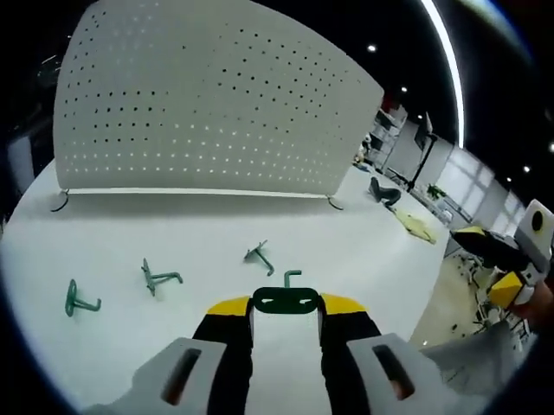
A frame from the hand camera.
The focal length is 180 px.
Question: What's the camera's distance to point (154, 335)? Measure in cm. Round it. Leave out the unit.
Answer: 11

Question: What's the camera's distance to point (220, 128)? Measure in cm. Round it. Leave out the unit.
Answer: 27

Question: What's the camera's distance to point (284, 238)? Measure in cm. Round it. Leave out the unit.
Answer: 32

